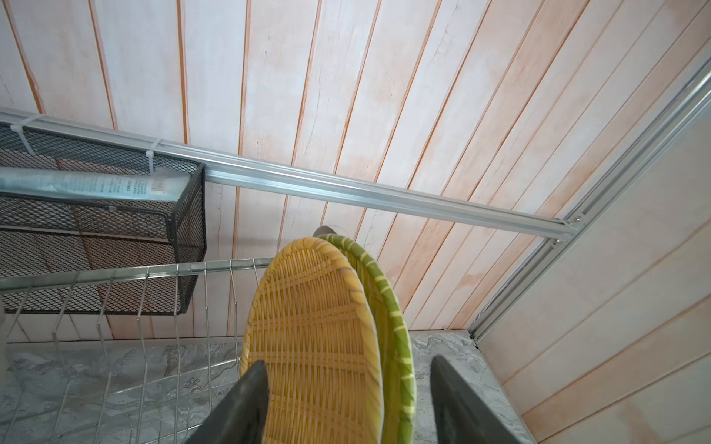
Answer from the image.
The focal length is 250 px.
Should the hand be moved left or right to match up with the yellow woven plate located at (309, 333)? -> left
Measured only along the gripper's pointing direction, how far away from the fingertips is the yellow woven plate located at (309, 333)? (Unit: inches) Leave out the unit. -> 2.8
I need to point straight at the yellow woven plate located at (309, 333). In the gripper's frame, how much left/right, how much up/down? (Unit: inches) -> left 1.2 / down 2.5
